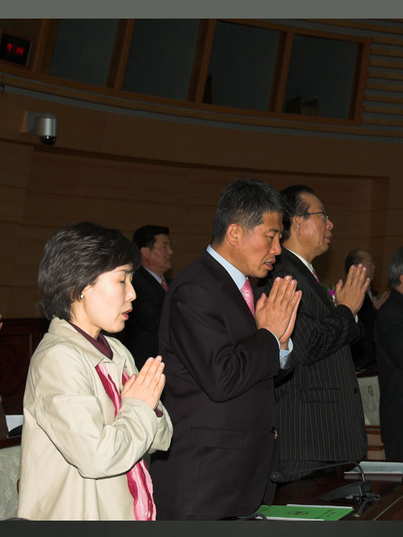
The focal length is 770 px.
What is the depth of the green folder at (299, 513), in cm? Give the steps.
Opposite edges: (257, 511), (350, 513)
True span parallel to the image plane ≈ 25.4 cm
Span in pixels = √((350 − 257)² + (513 − 511)²) = 93 px
Depth = focal length × true span ÷ span in pixels = 770 × 25.4 ÷ 93 = 210.3 cm
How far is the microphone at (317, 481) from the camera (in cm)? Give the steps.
Opposite edges: (274, 491), (371, 484)
True span parallel to the image plane ≈ 27.6 cm
Span in pixels = √((371 − 274)² + (491 − 484)²) = 97 px
Depth = focal length × true span ÷ span in pixels = 770 × 27.6 ÷ 97 = 219.1 cm
